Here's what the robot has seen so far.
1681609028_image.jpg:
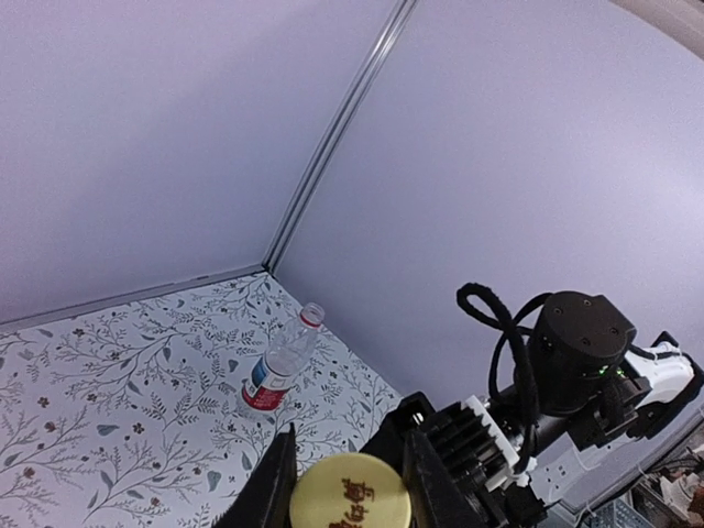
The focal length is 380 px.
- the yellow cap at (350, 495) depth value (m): 0.077
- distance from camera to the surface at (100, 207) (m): 0.481
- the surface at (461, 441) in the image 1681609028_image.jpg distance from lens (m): 0.126
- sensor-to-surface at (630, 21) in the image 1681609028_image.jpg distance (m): 0.482
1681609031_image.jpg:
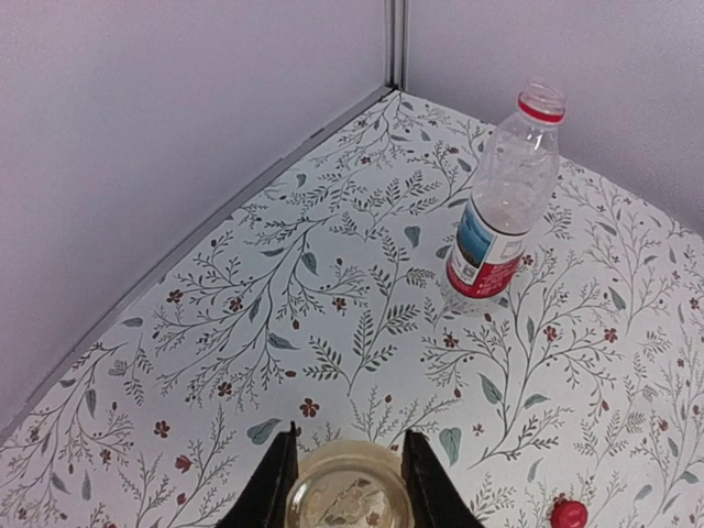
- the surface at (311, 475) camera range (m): 0.083
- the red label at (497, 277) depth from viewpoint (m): 0.299
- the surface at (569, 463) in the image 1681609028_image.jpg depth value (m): 0.436
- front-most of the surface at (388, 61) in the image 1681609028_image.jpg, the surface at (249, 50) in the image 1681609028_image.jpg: surface at (249, 50) in the image 1681609028_image.jpg
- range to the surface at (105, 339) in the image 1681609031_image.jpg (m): 0.350
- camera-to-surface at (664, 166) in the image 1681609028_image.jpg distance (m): 0.507
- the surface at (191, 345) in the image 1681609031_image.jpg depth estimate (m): 0.346
